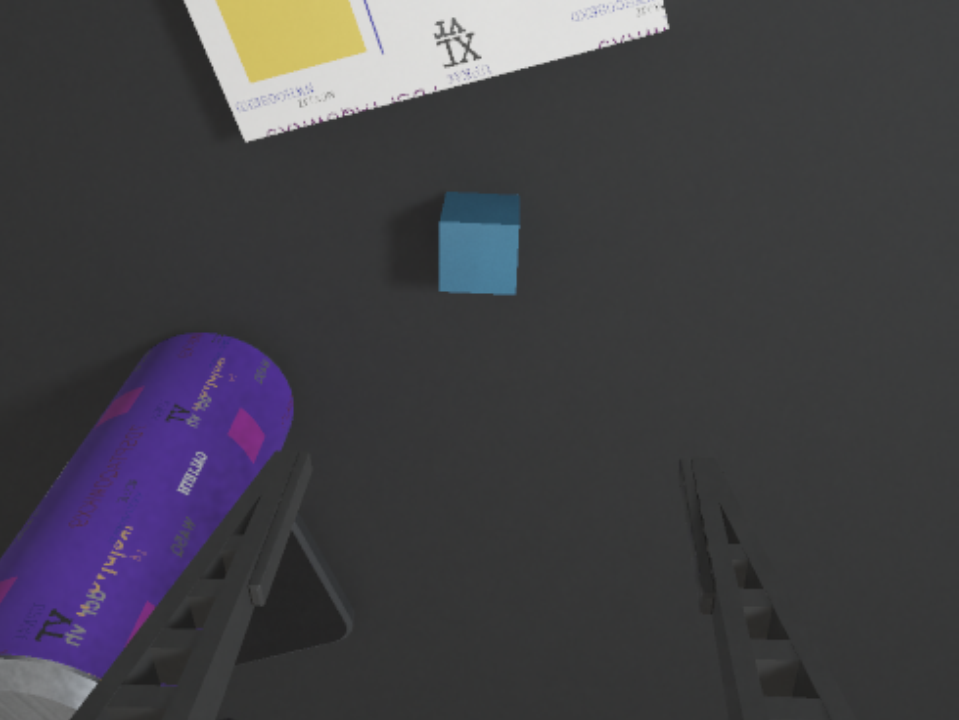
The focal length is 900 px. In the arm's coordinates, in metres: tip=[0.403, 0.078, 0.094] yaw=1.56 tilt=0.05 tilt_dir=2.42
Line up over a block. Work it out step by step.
Block: at (478, 243)
Where the gripper would land: (509, 181)
Gap right in the picture ~ -0.009 m
Gap up in the picture ~ -0.010 m
Picture right, in the arm's axes = (cos(yaw), sin(yaw)) = (cos(1.56), sin(1.56)) = (0.011, 1.000)
Picture up, in the arm's axes = (-sin(yaw), cos(yaw)) = (-1.000, 0.011)
Move = gap right * picture right + gap up * picture up = -0.009 * (0.011, 1.000) + (-0.010) * (-1.000, 0.011) = (0.010, -0.009) m
Goal = tip + move = (0.403, 0.078) + (0.010, -0.009) = (0.413, 0.069) m
Length of the move = sqrt(0.010**2 + (-0.009)**2) = 0.013 m
Lined up before the move (within 0.02 m)? 0.013 < 0.02, so yes
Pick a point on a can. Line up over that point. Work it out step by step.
Can: at (110, 537)
Where the gripper would land: (509, 181)
Gap right in the picture ~ -0.091 m
Gap up in the picture ~ -0.051 m
Picture right, in the arm's axes = (cos(yaw), sin(yaw)) = (cos(1.56), sin(1.56)) = (0.011, 1.000)
Picture up, in the arm's axes = (-sin(yaw), cos(yaw)) = (-1.000, 0.011)
Move = gap right * picture right + gap up * picture up = -0.091 * (0.011, 1.000) + (-0.051) * (-1.000, 0.011) = (0.050, -0.092) m
Goal = tip + move = (0.403, 0.078) + (0.050, -0.092) = (0.453, -0.014) m
Length of the move = sqrt(0.050**2 + (-0.092)**2) = 0.105 m
Lined up before the move (within 0.02 m)? 0.105 >= 0.02, so no
